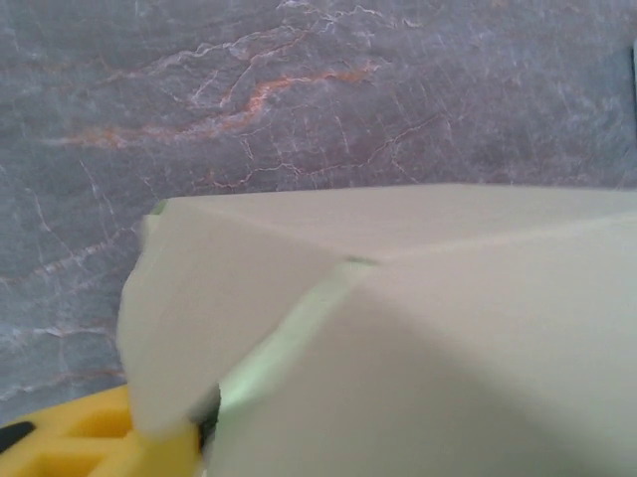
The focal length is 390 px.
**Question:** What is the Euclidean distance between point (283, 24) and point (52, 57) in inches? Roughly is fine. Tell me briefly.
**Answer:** Somewhere around 5 in.

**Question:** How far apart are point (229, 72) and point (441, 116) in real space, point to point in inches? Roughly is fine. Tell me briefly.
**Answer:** 5 in or so.

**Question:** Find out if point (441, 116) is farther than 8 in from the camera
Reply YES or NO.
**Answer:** YES

